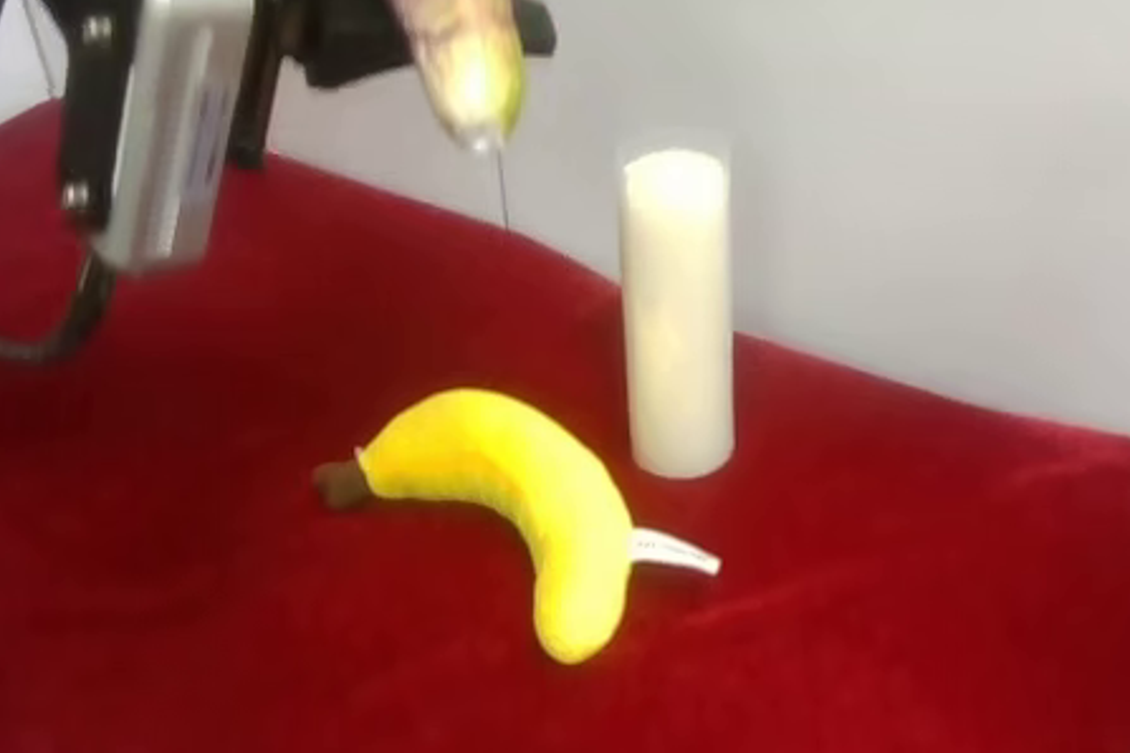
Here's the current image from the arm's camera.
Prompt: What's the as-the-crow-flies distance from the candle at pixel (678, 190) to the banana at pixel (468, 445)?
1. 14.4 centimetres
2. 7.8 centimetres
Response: 1.

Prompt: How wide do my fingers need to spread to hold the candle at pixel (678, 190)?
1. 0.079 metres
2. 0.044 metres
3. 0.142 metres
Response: 2.

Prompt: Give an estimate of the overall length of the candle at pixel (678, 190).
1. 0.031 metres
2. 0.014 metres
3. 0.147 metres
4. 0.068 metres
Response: 3.

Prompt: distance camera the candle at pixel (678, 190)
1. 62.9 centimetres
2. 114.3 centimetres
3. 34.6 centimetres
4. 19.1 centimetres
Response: 1.

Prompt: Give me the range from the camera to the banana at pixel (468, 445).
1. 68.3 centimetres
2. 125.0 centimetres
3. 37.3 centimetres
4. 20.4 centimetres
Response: 1.

